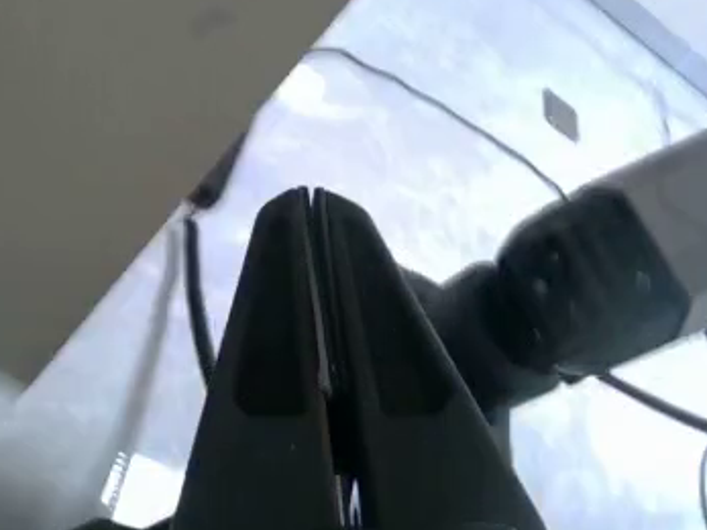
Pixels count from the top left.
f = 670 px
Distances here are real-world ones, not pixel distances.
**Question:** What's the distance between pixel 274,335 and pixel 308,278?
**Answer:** 1.2 cm.

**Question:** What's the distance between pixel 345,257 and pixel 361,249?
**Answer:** 0.3 cm.

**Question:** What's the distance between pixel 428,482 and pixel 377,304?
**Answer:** 2.7 cm.

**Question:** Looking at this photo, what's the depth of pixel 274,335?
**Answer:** 9.0 cm.

